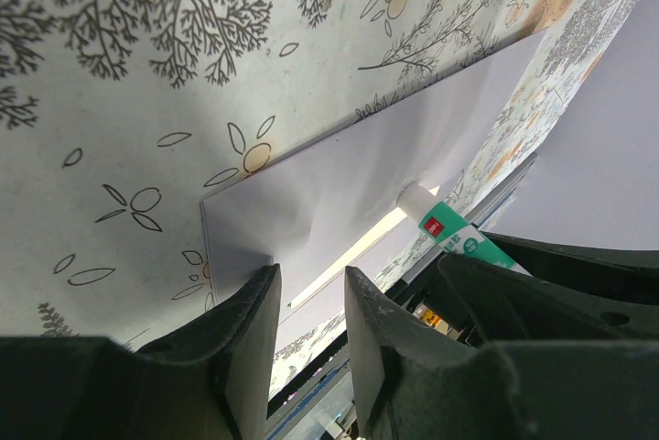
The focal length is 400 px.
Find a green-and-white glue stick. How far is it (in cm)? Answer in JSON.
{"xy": [456, 236], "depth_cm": 19.9}
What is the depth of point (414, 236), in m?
0.307
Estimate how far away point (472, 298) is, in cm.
19.4
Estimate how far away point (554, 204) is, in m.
0.664
